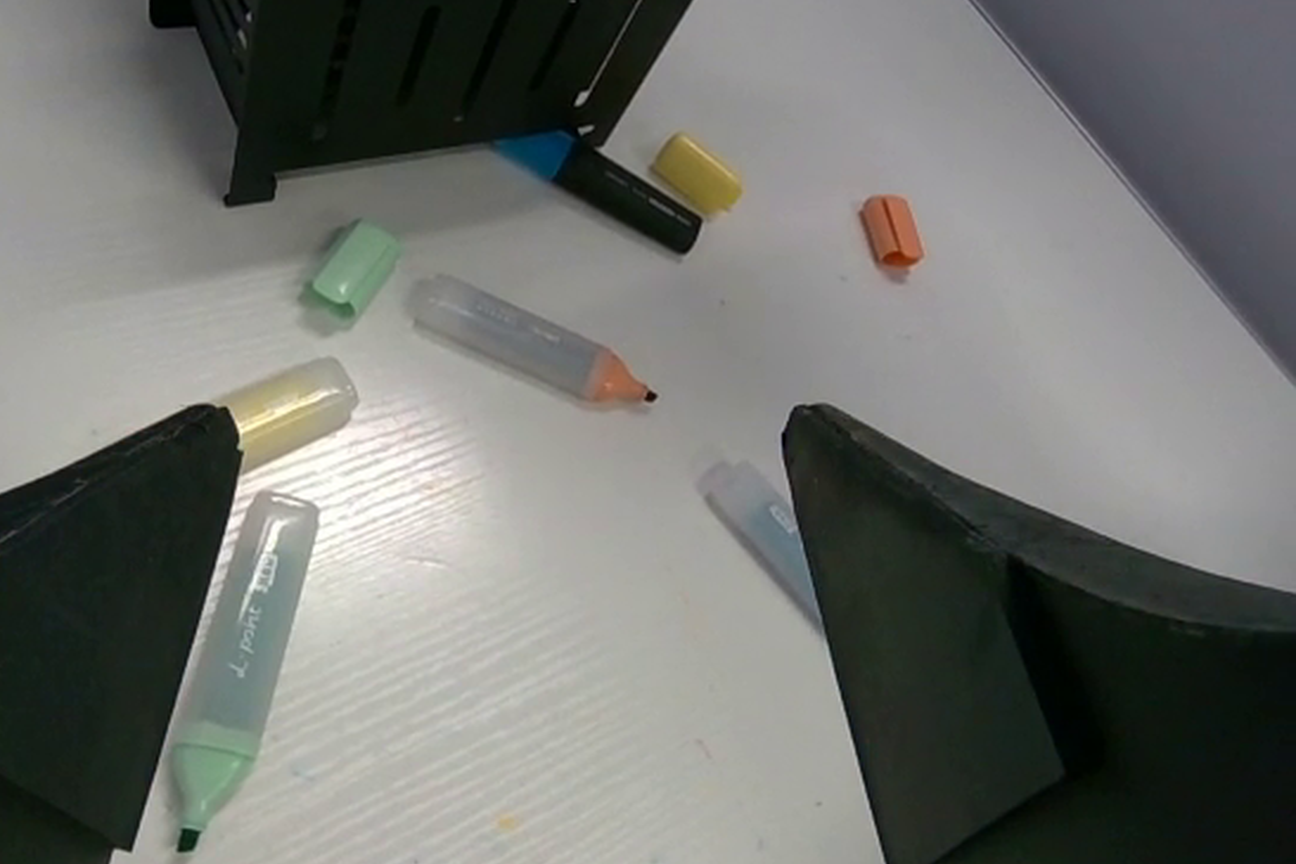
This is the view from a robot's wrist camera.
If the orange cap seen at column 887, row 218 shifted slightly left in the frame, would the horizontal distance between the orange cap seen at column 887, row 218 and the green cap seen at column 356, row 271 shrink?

Yes.

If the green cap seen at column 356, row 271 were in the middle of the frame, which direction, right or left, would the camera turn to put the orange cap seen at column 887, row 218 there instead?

Right.

